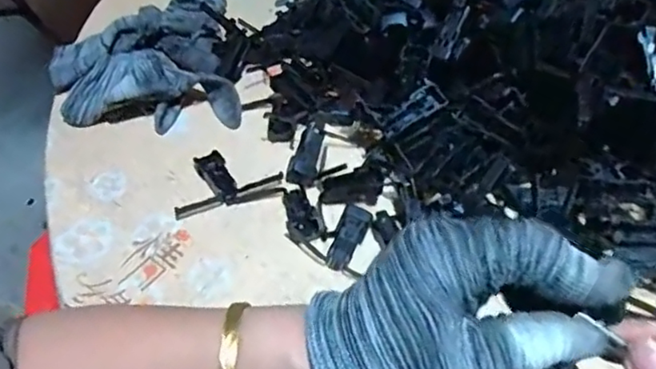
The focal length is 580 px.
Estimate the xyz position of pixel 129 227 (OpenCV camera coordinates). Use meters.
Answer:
(-0.144, 0.031, 0.404)

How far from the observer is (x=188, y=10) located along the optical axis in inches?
23.33

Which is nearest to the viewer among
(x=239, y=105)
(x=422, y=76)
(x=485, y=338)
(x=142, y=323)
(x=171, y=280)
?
(x=485, y=338)

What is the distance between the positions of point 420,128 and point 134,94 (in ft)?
0.748

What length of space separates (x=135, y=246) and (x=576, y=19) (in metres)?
0.329

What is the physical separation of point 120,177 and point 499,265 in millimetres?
310

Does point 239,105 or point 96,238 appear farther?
point 239,105

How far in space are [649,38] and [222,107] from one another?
0.308 meters

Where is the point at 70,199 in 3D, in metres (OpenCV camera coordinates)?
(-0.195, 0.012, 0.416)

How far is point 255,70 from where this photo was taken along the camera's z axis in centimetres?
52.3

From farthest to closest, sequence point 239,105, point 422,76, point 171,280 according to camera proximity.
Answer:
point 239,105, point 422,76, point 171,280

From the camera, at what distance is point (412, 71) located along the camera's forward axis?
425 millimetres

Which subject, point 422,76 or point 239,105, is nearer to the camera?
point 422,76

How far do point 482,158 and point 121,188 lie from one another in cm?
26.6

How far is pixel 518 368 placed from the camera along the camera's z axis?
0.753 feet

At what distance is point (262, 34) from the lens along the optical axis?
543 millimetres

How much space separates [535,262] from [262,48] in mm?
371

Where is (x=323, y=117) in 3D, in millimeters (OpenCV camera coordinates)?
(-5, -57, 490)

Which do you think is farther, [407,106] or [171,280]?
[407,106]

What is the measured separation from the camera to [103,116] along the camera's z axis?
475mm

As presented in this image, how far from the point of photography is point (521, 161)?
43.0 centimetres

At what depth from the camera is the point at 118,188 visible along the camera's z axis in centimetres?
42.8

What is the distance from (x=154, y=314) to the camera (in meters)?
0.295
